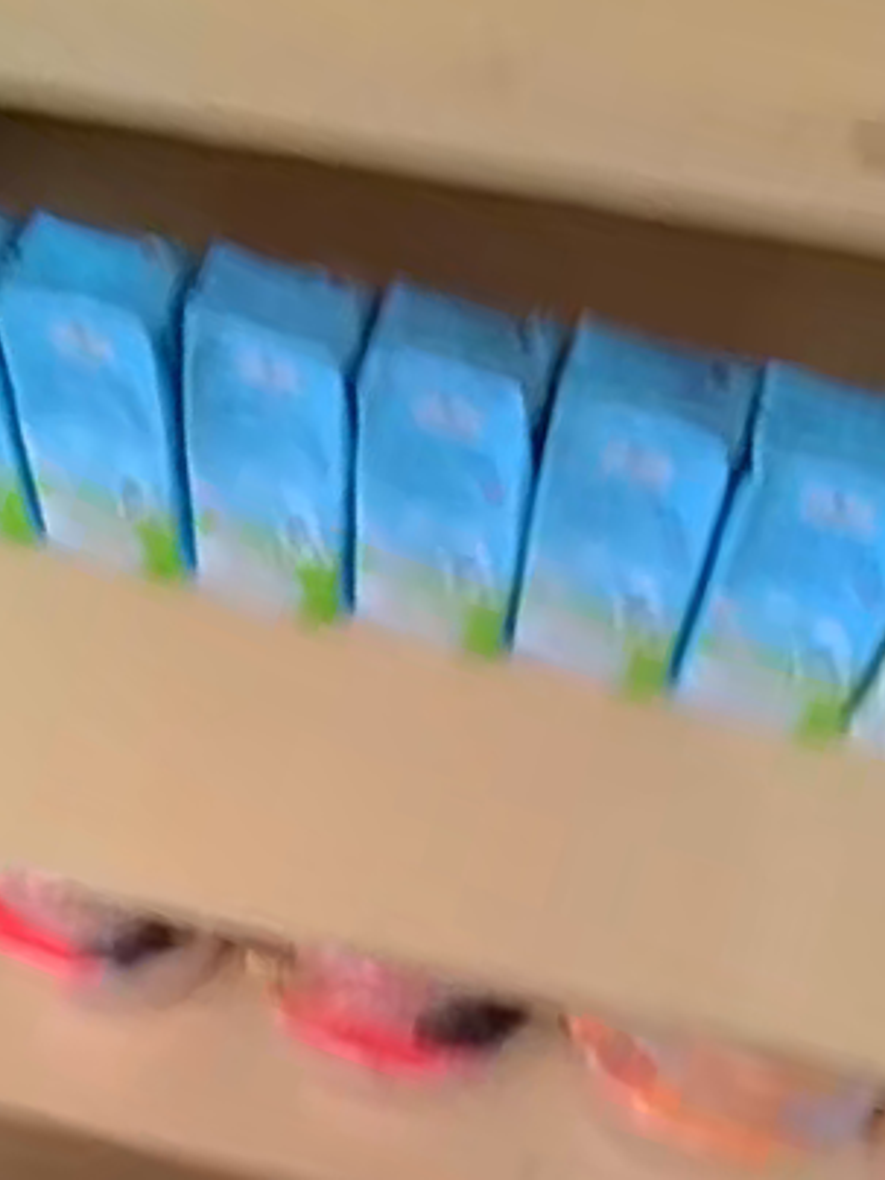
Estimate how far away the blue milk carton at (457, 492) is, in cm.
49.1
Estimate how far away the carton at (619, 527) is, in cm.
48.3
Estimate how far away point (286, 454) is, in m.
0.483
